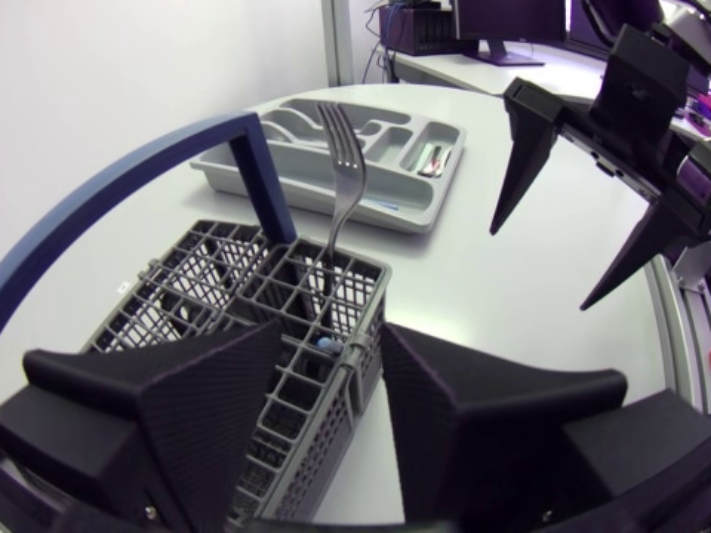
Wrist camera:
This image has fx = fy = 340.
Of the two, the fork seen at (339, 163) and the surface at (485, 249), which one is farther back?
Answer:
surface at (485, 249)
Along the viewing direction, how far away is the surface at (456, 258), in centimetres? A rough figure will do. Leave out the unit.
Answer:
35
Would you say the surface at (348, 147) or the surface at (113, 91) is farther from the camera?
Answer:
surface at (113, 91)
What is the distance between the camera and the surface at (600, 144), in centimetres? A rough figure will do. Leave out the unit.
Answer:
15
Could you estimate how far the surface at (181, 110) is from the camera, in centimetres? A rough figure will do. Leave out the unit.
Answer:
64
